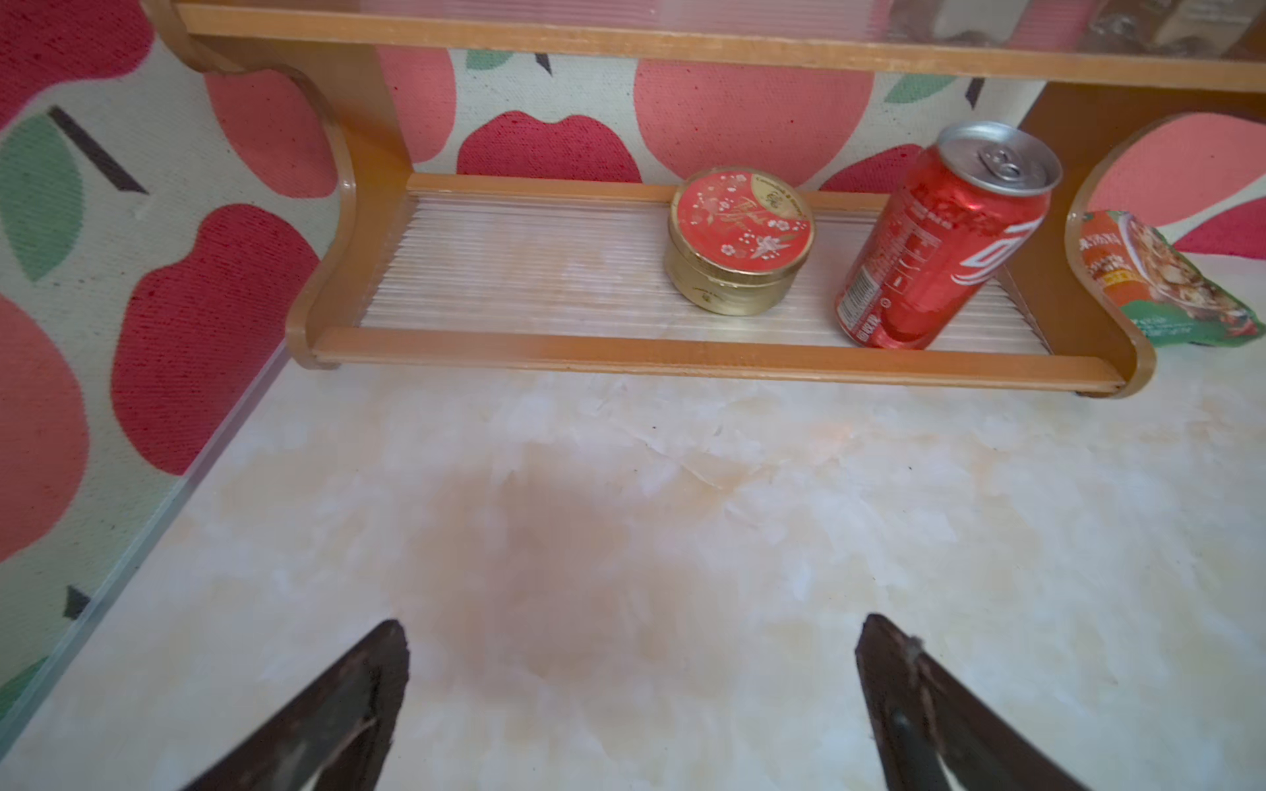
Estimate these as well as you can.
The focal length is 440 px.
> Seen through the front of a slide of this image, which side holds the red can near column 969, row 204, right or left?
right
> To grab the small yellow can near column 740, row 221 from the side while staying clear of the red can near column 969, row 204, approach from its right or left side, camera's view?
left
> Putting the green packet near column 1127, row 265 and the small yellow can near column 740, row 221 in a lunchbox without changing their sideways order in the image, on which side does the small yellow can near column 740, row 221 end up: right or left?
left
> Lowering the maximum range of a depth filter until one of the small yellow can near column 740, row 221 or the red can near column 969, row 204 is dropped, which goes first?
the small yellow can
